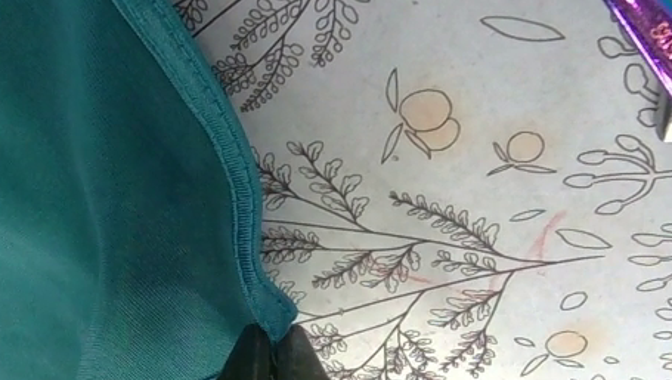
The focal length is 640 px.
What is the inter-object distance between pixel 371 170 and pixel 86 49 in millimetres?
62

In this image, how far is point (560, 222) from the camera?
0.445ft

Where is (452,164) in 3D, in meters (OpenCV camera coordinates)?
(0.023, -0.005, 0.131)

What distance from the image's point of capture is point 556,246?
13.9cm

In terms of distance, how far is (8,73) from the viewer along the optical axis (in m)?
0.13

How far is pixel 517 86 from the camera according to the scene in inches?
4.78

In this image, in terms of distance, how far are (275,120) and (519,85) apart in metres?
0.05

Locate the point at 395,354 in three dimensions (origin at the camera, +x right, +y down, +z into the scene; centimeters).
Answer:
(1.5, 4.2, 16.2)

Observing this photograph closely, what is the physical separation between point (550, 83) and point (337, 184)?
0.04m

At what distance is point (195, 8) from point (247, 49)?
0.01 meters

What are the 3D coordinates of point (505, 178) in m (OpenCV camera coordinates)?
(0.033, -0.002, 0.132)

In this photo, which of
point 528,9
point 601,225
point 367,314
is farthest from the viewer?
point 367,314

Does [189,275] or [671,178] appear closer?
[671,178]

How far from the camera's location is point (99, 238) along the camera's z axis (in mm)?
148

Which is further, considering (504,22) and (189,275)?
(189,275)

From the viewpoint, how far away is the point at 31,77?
132mm

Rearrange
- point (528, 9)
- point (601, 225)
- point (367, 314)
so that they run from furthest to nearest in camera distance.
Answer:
point (367, 314)
point (601, 225)
point (528, 9)

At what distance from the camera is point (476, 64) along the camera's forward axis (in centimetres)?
12.0

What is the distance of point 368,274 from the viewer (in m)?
0.15

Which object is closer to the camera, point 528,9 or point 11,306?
point 528,9

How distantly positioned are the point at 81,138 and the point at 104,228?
0.075ft

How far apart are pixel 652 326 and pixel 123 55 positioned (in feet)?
0.42

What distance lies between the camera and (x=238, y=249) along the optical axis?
0.14 m
